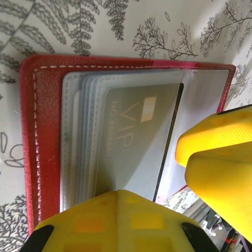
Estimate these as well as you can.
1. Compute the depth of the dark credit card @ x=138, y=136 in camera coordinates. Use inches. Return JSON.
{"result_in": 3.7}
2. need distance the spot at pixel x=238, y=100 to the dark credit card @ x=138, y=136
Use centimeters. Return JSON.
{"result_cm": 18.3}
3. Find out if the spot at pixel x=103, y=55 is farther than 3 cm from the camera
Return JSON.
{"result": true}
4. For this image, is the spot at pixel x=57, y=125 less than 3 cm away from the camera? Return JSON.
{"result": false}
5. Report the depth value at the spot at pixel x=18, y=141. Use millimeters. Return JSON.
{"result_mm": 65}
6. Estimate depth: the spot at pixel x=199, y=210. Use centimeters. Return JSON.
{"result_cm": 29.5}
